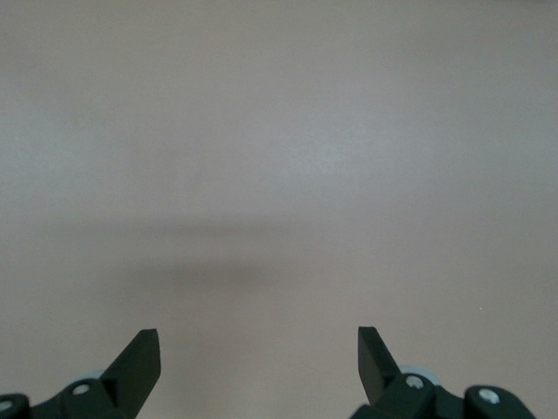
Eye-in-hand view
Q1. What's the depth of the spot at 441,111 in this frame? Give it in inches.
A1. About 22.8 in

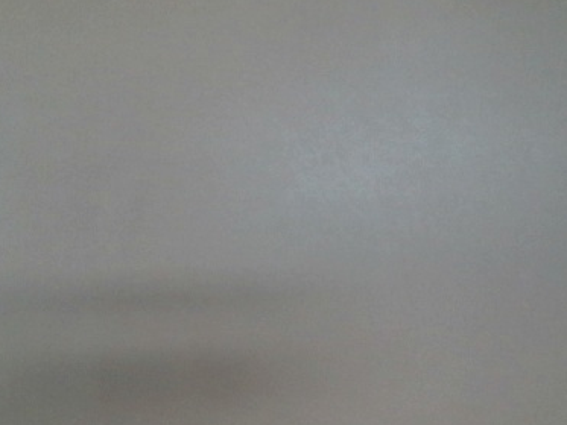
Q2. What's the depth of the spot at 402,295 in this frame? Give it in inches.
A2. About 23.4 in

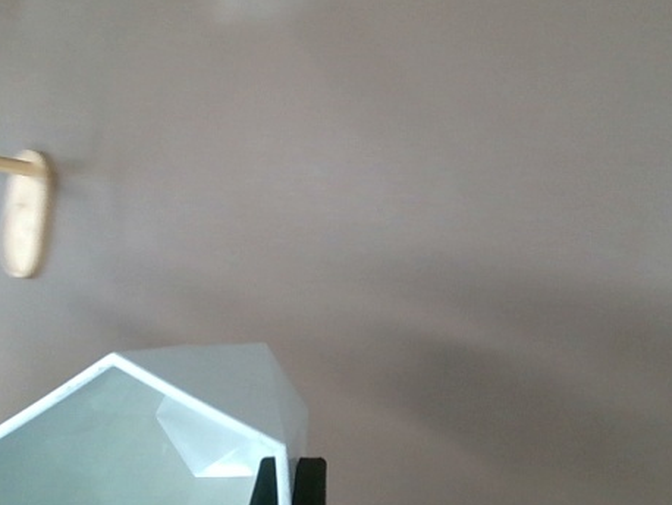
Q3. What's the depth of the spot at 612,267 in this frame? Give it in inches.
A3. About 15.0 in

